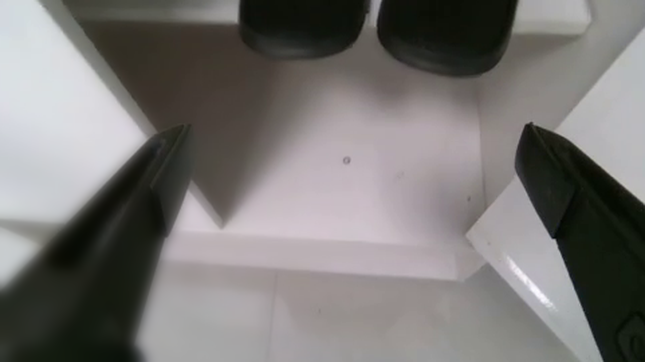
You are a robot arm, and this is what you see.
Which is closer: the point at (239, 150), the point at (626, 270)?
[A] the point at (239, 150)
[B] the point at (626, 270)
B
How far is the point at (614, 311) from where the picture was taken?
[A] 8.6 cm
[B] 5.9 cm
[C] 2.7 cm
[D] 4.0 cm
A
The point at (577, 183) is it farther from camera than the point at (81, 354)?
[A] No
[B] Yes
B
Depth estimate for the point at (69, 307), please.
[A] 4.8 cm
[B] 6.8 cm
B
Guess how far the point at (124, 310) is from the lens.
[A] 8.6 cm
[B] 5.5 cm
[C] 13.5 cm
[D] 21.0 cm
A
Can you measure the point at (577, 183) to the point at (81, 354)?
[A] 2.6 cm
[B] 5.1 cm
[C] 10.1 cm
C
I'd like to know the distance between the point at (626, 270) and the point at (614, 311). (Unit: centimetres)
1.0 cm.
